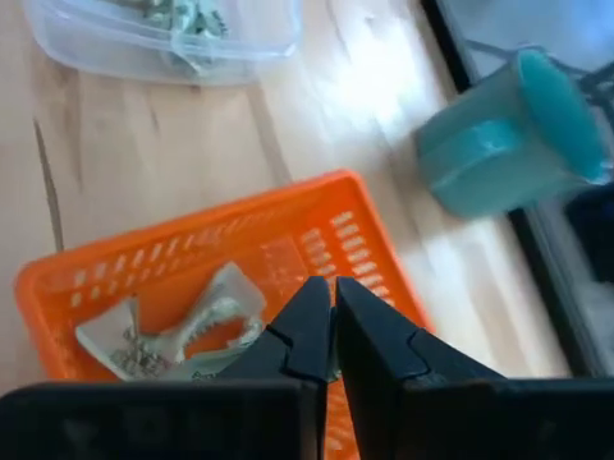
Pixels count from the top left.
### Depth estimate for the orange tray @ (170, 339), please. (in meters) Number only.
0.180

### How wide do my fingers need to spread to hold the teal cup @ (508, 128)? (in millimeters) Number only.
92

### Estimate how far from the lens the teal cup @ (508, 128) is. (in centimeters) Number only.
26.4

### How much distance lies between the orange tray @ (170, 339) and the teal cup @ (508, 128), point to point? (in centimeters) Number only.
23.4

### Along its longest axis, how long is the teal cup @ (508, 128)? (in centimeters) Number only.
14.0

